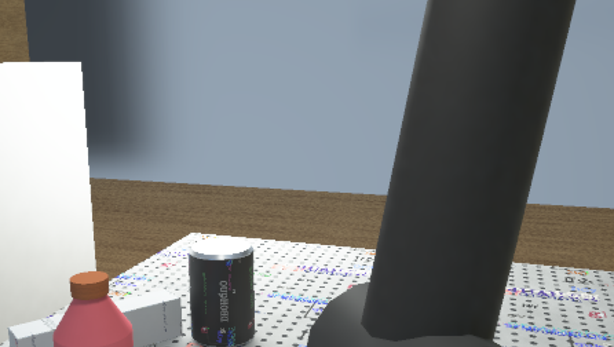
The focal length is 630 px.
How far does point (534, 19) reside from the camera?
35.4cm

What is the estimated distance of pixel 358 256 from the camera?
102.1 cm

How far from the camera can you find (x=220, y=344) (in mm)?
677

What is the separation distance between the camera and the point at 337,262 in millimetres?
992

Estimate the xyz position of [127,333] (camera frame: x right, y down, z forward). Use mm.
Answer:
(-142, 127, 476)

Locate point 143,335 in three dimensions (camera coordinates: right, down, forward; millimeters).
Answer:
(-183, 182, 679)

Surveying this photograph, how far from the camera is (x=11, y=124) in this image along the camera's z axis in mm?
994

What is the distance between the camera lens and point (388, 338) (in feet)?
1.255

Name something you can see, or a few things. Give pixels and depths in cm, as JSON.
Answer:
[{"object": "can", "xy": [222, 292], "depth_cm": 66.6}]

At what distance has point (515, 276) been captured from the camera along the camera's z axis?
941mm

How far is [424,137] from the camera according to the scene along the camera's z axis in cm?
37.4
